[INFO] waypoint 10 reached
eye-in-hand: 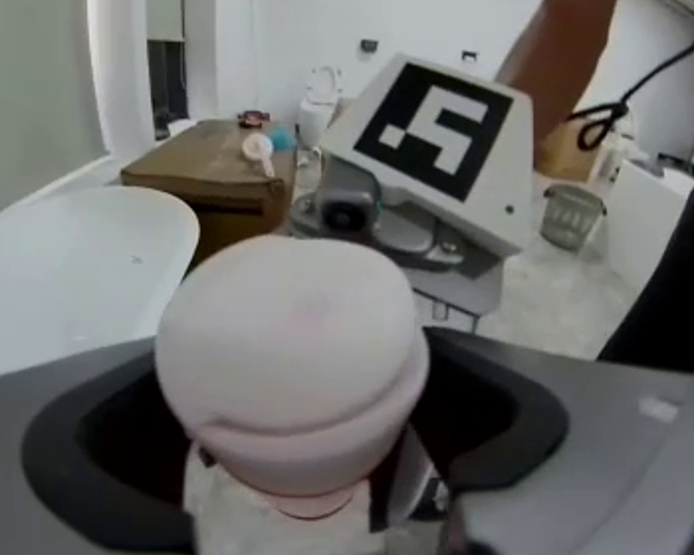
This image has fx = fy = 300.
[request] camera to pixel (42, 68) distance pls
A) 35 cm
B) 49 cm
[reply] B
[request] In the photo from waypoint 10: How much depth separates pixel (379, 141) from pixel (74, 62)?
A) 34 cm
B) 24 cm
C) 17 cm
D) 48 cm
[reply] D
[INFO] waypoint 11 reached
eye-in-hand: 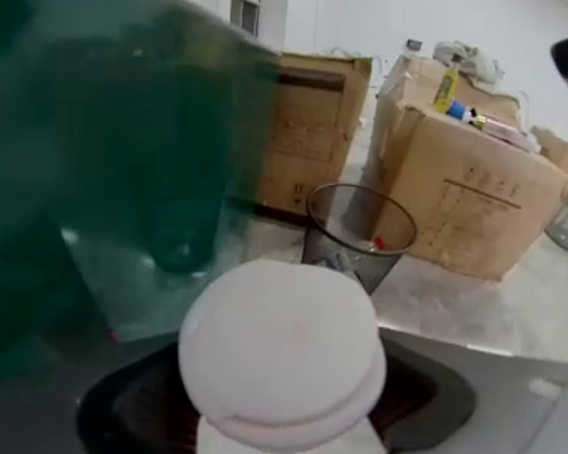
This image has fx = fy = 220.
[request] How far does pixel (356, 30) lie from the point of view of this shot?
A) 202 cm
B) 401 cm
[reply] A
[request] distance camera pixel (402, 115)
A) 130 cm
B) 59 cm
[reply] B
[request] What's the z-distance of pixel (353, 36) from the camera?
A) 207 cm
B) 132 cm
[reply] A
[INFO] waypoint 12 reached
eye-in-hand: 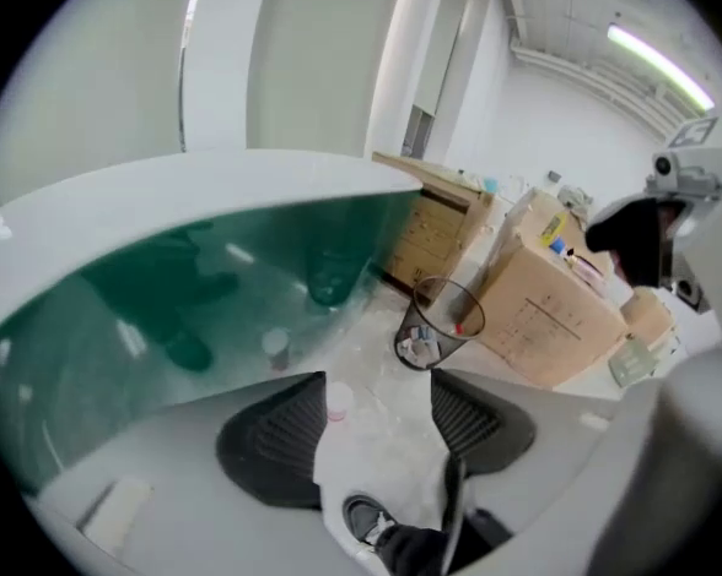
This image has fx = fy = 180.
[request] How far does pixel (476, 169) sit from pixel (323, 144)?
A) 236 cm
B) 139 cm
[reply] A
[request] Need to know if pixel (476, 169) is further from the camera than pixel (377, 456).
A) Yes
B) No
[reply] A
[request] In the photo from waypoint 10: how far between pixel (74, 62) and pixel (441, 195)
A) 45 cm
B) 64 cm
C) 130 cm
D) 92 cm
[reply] C
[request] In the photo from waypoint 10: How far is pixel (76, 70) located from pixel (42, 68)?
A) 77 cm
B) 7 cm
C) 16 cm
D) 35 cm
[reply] C
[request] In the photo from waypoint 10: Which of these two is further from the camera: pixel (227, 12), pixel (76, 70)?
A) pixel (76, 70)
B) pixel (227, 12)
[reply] B
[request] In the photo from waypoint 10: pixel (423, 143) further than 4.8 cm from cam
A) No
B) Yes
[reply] B
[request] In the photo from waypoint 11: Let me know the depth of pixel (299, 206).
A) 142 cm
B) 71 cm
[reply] B
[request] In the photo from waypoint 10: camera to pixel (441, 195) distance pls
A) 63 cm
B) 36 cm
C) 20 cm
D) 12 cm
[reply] D
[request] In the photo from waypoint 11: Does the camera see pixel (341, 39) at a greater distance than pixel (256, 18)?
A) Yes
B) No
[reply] A
